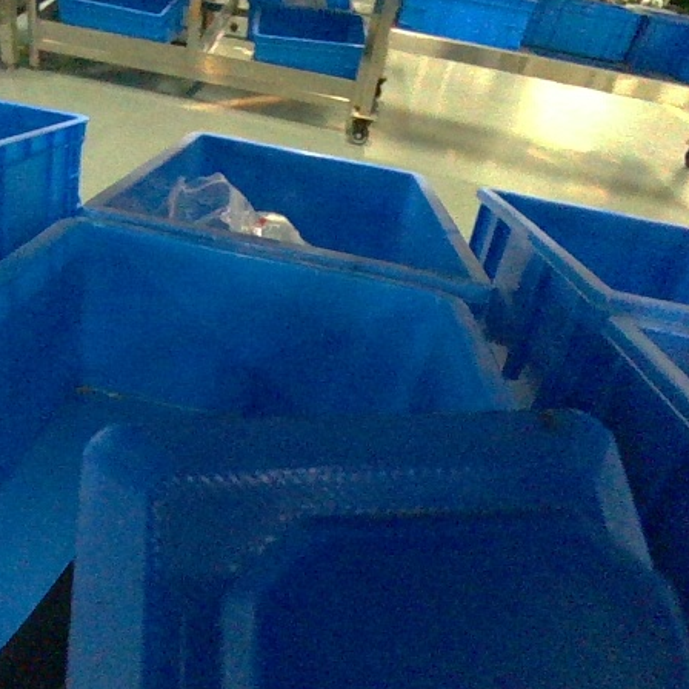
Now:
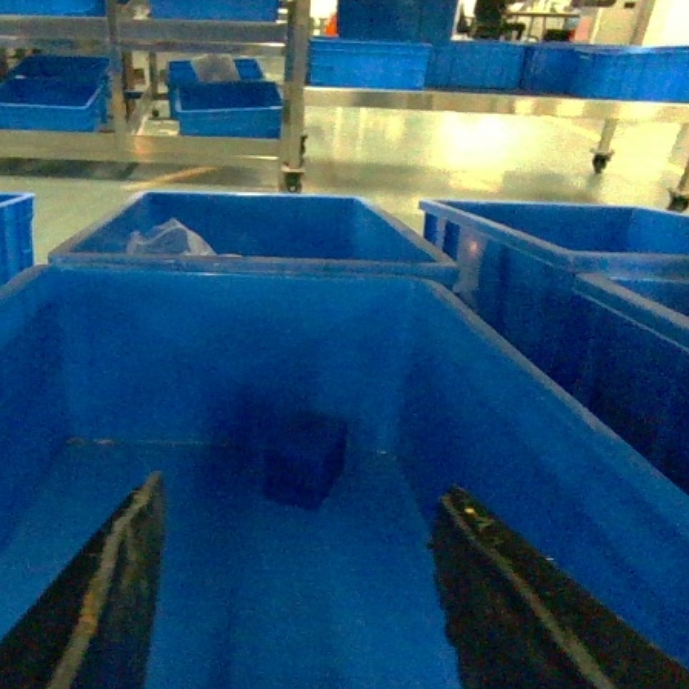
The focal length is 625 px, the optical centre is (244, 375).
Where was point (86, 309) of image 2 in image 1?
[113, 268]
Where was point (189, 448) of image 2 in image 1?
[192, 417]
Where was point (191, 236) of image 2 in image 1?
[234, 193]
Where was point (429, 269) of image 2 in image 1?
[460, 286]
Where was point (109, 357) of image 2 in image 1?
[129, 318]
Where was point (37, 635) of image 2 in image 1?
on the gripper
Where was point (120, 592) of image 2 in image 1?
on the gripper
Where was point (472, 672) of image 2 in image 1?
on the gripper
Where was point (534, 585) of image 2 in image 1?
on the gripper
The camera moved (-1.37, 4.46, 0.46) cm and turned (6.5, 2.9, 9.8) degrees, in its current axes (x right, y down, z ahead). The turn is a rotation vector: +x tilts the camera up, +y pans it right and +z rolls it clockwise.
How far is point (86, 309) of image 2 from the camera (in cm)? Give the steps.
Same point in image 1: (113, 268)
Lens distortion: small
Without the rotation = (113, 268) rotated by (-6.5, -2.9, -9.8) degrees = (71, 365)
Disparity in y = 365 - 309 = 56 px
Pixels from centre = 365 - 375 = -10 px
Depth = (focal length · move down - pixels from centre · move ahead) / disparity = (625 · 4.46 - (-10) · 0.46) / 56 = (2787.5 - (-4.6)) / 56 = 2792.1 / 56 = 49.9 cm
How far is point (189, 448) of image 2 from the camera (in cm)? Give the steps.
Same point in image 1: (192, 417)
Lens distortion: small
Without the rotation = (192, 417) rotated by (-6.5, -2.9, -9.8) degrees = (173, 500)
Disparity in y = 500 - 448 = 52 px
Pixels from centre = 500 - 375 = 125 px
Depth = (focal length · move down - pixels from centre · move ahead) / disparity = (625 · 4.46 - 125 · 0.46) / 52 = (2787.5 - 57.5) / 52 = 2730 / 52 = 52.5 cm
